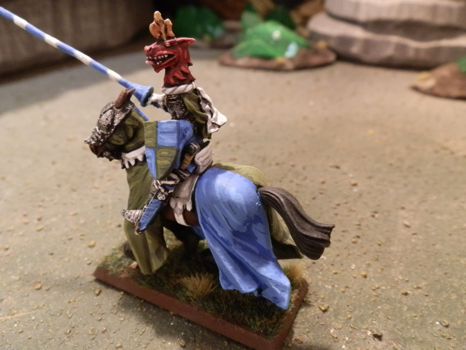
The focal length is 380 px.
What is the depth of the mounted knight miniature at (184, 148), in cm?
8.6
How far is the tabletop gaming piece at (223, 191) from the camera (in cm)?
8.6
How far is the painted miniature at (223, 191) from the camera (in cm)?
8.6
